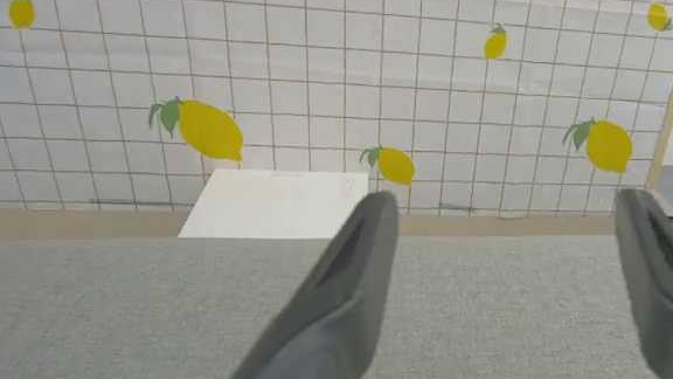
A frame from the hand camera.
Tell me how far into the scene the lemon-print tiled partition at <206, 4> sits, measured from the camera. Report lengths in cm. Round it. Leave out the unit. -> 77
From this vantage point, how far off is the point at <375, 250>, in cm? Round it. Leave out the unit. -> 10
How much distance separates the camera from the point at <101, 25>, in cm? Round it. Leave out the unit. -> 80
What's the z-distance of the point at <495, 214> from the camera, in cm? Round it. Leave out the unit. -> 91
Which has the lower depth value, the point at <136, 349> or the point at <455, 198>? -> point at <136, 349>
Say the depth of the point at <424, 181>. Report lengths in cm. Round it. Leave out the unit. -> 88
